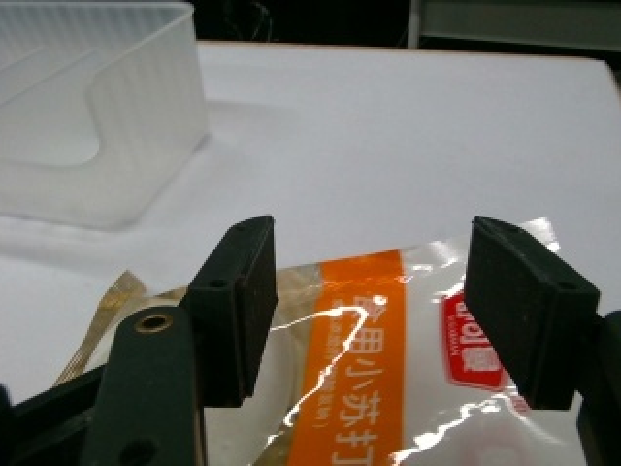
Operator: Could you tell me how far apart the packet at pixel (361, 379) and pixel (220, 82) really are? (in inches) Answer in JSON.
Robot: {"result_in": 13.6}
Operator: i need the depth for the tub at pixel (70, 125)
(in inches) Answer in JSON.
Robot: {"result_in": 12.3}
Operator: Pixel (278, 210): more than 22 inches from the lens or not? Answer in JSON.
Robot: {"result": false}
